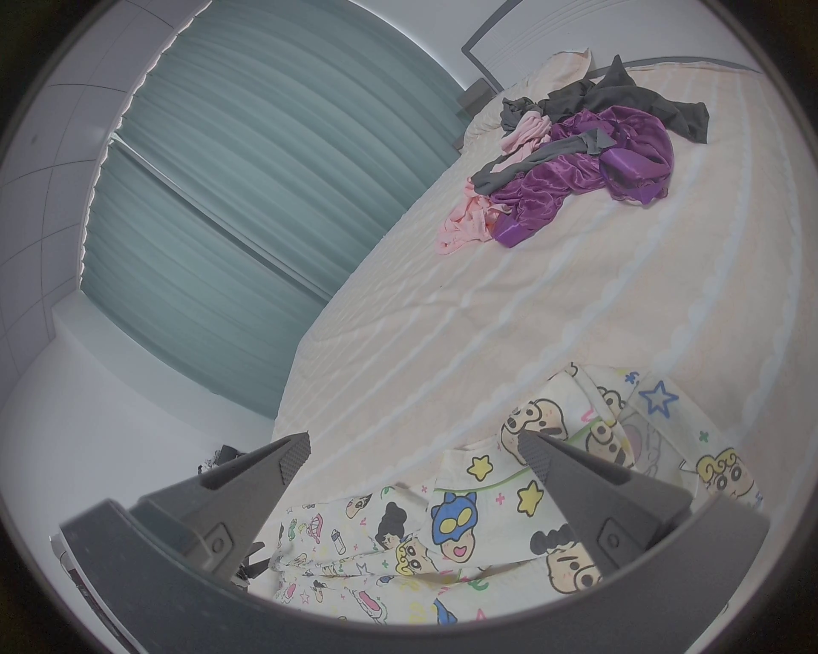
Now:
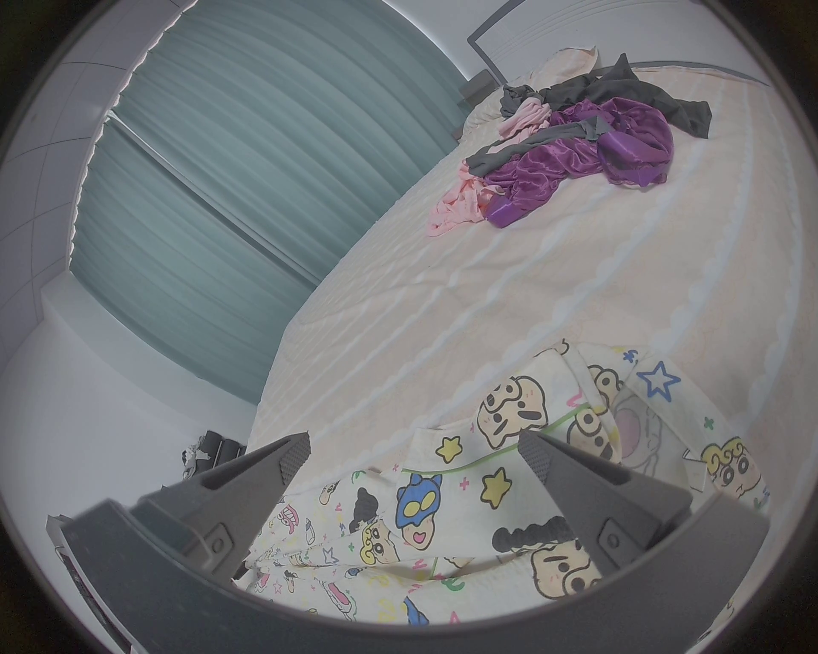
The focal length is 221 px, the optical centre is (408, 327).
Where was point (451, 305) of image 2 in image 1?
[465, 326]
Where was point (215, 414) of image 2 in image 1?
[231, 428]
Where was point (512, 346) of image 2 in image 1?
[524, 367]
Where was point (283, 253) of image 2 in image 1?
[293, 269]
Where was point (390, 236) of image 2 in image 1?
[399, 252]
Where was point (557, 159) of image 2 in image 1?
[561, 176]
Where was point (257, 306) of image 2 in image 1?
[269, 322]
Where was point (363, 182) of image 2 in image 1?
[368, 197]
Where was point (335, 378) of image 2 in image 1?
[354, 396]
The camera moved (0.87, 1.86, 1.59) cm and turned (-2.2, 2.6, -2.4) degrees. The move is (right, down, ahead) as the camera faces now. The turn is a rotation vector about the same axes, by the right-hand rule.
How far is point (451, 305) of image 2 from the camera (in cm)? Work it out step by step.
Same point in image 1: (465, 326)
Lens distortion: small
Corrected for the turn = (465, 326) rotated by (2.2, -2.6, 2.4) degrees = (455, 320)
Parallax in y = 320 - 305 = 15 px
Pixels from centre = 320 - 327 = -7 px
Depth = (focal length · move down - pixels from centre · move ahead) / parallax = (221 · 1.86 - (-7) · 1.59) / 15 = (411.06 - (-11.13)) / 15 = 422.19 / 15 = 28.1 cm
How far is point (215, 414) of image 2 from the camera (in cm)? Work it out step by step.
Same point in image 1: (231, 428)
Lens distortion: too large to triangulate
Depth by eye ≈ 161.4 cm
